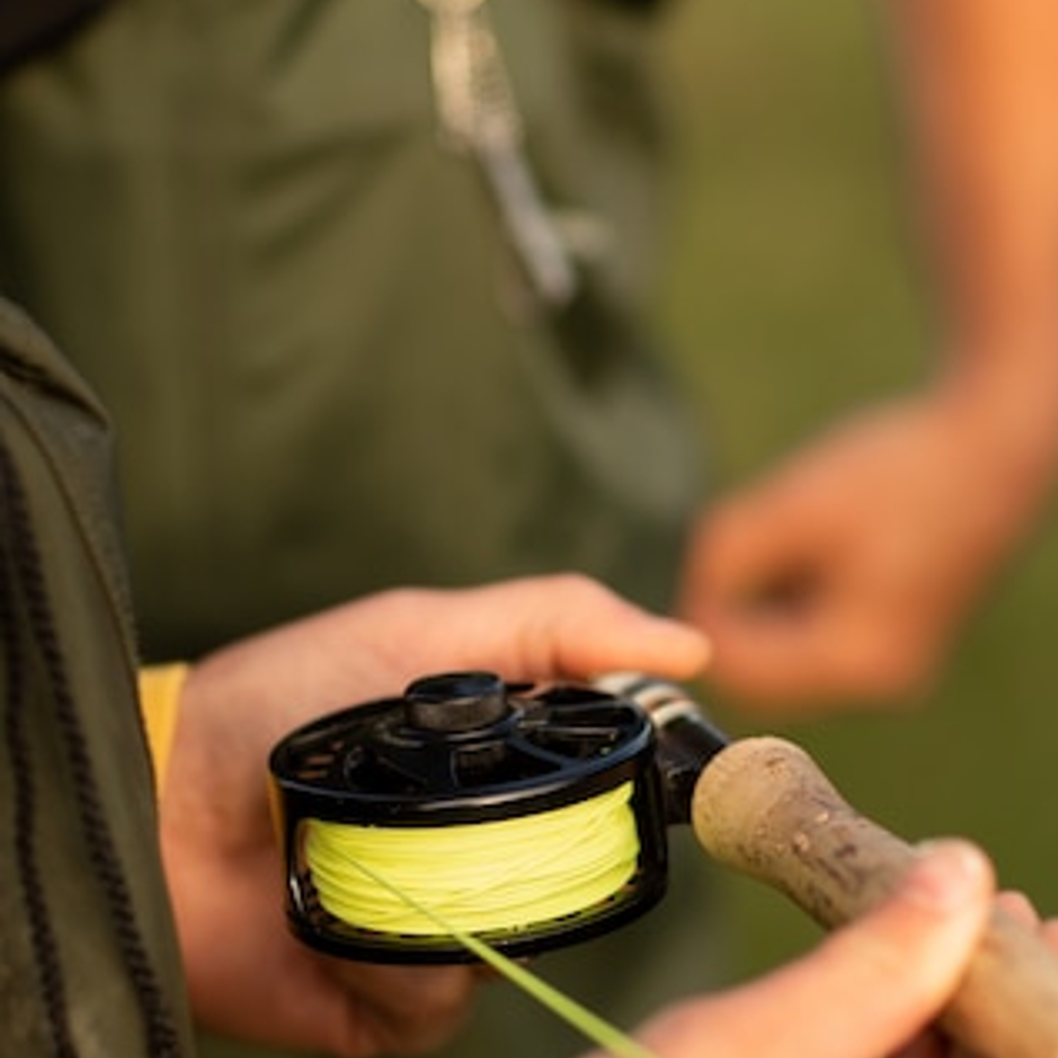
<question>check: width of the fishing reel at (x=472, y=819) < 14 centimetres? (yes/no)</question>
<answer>yes</answer>
